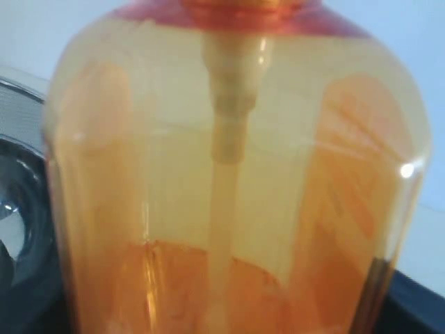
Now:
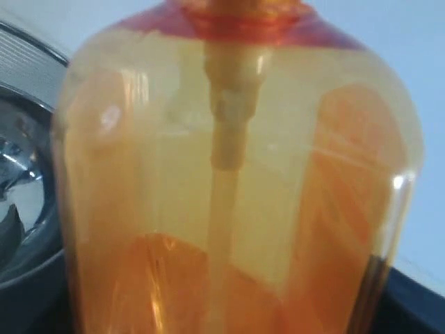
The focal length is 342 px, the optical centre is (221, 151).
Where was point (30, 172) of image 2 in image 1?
[6, 206]
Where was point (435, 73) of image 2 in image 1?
[397, 10]
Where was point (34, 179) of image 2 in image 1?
[11, 212]
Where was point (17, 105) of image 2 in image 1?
out of view
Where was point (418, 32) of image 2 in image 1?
out of view
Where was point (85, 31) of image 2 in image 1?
[42, 54]
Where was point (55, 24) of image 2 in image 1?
[11, 53]
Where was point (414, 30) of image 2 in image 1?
out of view
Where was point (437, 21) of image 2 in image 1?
out of view
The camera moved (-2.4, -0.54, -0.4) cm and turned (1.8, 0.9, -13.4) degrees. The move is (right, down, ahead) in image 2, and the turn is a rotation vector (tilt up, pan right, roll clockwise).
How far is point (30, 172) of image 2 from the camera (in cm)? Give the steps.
In image 1: (6, 206)
Lens distortion: small
With the camera's turn undone = (6, 206) rotated by (-1.8, -0.9, 13.4) degrees = (-11, 165)
Shift in x = -11 - 30 = -41 px
Pixels from centre = -11 - 221 = -232 px
Depth = (focal length * move right - pixels from centre * move ahead) / shift = (342 * (-2.4) - (-232) * (-0.4)) / (-41) = (-820.8 - 92.8) / (-41) = -913.6 / (-41) = 22.3 cm
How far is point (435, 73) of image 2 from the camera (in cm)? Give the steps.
In image 1: (397, 10)
Lens distortion: small
With the camera's turn undone = (397, 10) rotated by (-1.8, -0.9, 13.4) degrees = (415, 66)
Shift in x = 415 - 435 = -20 px
Pixels from centre = 415 - 221 = 194 px
Depth = (focal length * move right - pixels from centre * move ahead) / shift = (342 * (-2.4) - 194 * (-0.4)) / (-20) = (-820.8 - (-77.6)) / (-20) = -743.2 / (-20) = 37.2 cm
